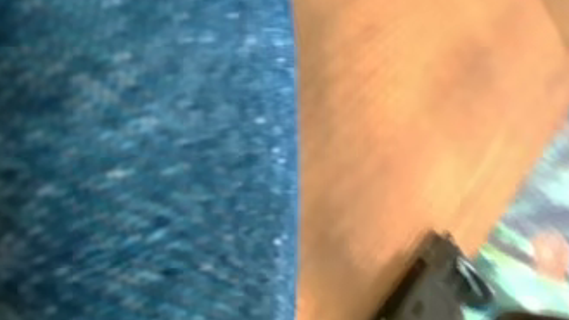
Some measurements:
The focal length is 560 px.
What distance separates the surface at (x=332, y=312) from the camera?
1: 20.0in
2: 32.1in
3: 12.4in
1: 20.0in
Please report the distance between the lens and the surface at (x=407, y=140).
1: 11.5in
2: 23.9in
2: 23.9in
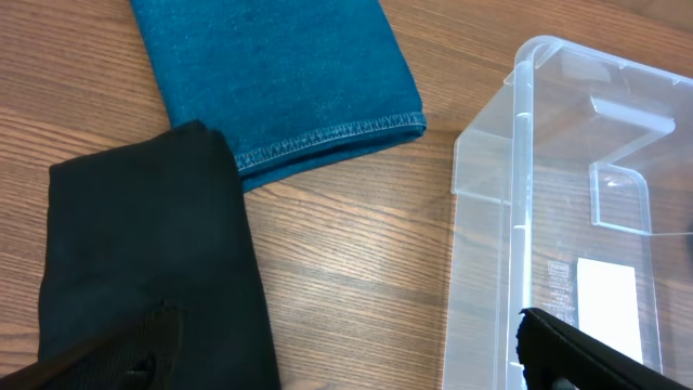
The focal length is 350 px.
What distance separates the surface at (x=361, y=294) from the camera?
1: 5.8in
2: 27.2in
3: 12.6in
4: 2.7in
3: 12.6in
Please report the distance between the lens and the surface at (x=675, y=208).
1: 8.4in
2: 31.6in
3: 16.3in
3: 16.3in
